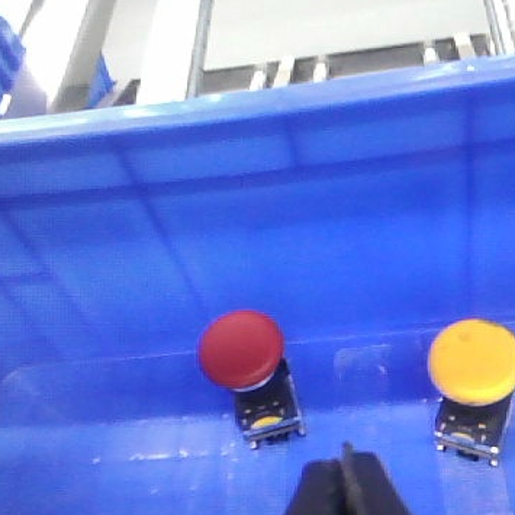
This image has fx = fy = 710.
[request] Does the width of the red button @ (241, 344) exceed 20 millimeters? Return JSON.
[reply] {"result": true}
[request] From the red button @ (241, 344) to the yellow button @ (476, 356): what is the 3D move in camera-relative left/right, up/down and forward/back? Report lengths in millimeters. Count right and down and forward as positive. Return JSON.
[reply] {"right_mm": 99, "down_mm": 4, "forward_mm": -23}
